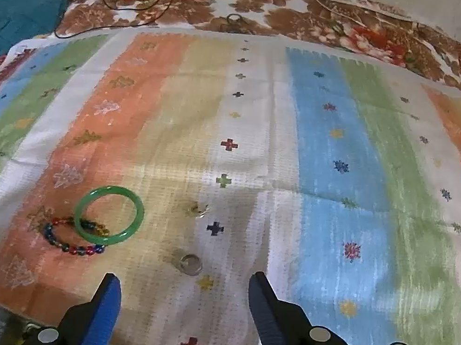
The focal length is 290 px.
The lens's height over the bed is 0.24 m.
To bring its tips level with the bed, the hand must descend 0.11 m.
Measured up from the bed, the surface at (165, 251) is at 0.00 m.
